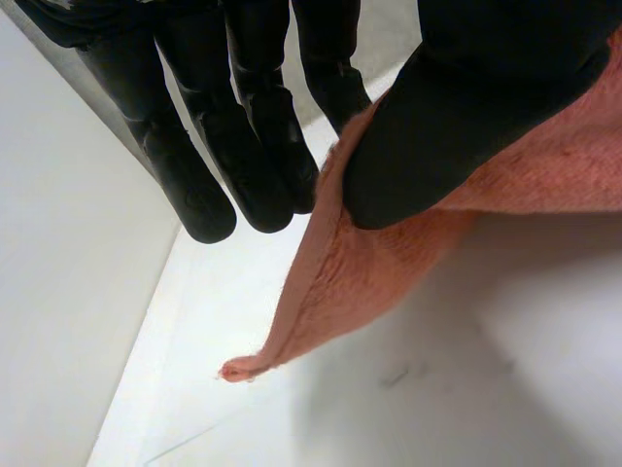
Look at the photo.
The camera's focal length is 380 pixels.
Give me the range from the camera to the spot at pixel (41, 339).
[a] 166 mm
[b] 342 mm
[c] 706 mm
b
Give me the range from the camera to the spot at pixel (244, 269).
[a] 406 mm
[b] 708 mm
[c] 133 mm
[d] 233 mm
a
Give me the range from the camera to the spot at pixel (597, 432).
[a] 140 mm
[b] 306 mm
a
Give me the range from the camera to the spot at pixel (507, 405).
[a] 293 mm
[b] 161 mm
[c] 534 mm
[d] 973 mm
b
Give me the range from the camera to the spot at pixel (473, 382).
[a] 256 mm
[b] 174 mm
b
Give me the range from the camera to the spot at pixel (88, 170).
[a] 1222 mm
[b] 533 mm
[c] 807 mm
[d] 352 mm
b
